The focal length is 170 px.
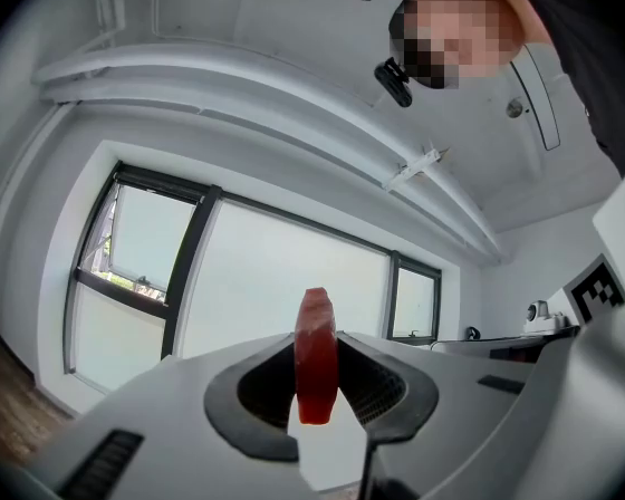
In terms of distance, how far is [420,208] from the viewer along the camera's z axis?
3.910ft

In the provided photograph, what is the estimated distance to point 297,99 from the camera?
68.5 cm

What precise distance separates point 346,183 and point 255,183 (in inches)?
24.45

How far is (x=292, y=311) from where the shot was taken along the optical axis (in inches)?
46.22

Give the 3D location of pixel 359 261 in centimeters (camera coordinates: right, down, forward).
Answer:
(42.8, 10.6, 148.3)

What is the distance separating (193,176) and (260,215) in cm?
54.4

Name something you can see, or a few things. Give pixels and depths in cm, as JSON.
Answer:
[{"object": "meat", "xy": [317, 357], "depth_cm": 6.7}]

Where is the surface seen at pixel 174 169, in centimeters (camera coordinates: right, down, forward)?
(-91.4, -53.5, 87.8)

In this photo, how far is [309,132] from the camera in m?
0.762

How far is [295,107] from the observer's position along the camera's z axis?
692 mm

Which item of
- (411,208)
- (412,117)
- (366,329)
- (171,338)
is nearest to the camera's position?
(412,117)

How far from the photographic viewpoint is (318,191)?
103.7 centimetres

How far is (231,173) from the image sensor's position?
0.879 m

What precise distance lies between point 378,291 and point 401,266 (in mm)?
362

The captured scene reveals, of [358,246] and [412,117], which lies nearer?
[412,117]

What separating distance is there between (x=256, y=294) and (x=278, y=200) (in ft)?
2.147

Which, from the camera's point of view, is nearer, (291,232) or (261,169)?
(261,169)

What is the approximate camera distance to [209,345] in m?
0.918
